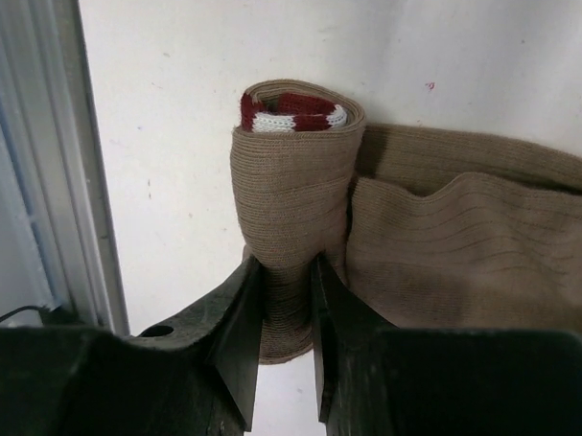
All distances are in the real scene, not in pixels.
Q1. distance from the spot at pixel x=275, y=167 to the spot at pixel x=569, y=309?
A1. Approximately 10.2 cm.

Q2. How far from the camera would you say the spot at pixel x=529, y=174 is?
A2. Approximately 11.0 cm.

Q3. Tell me the distance from the viewpoint to the spot at pixel x=506, y=102.
A3. Approximately 10.7 cm.

Q4. Estimate the depth separation of the spot at pixel x=177, y=101 relative to the spot at pixel x=420, y=179.
A4. Approximately 4.0 cm.

Q5. How far does the spot at pixel x=569, y=309 lie from the point of view of this shot?
A5. Approximately 11.6 cm.

Q6. Compute the depth of the spot at pixel x=489, y=108 in camera coordinates.
A6. Approximately 11.0 cm.

Q7. Report the depth value at the spot at pixel x=275, y=167.
A7. Approximately 10.9 cm.

